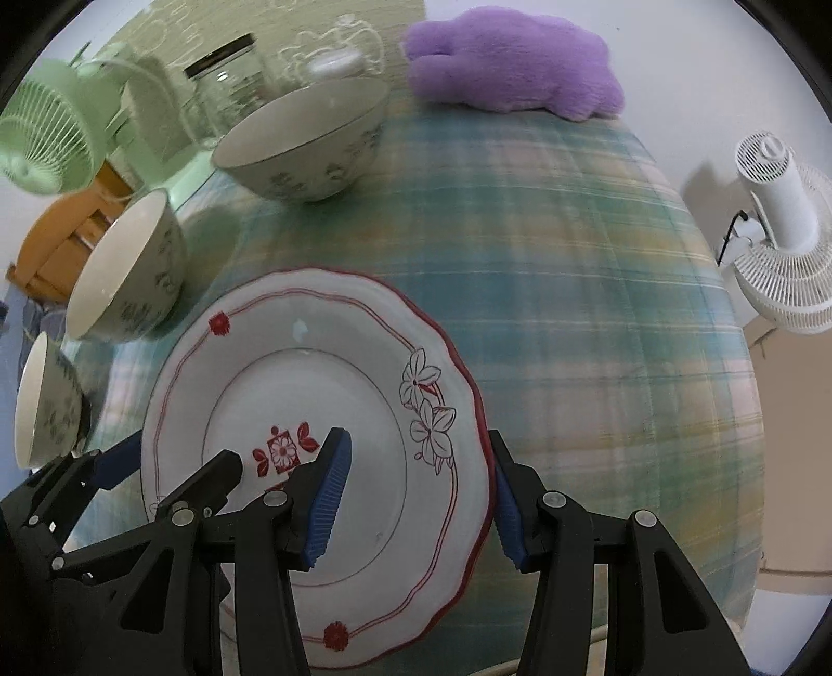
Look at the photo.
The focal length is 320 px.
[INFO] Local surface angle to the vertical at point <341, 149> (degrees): 16 deg
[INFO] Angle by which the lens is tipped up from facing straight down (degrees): 26 deg
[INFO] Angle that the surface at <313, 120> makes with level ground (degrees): 51 deg
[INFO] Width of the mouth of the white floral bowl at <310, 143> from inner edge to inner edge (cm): 11.1 centimetres
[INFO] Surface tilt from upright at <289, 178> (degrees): 17 deg
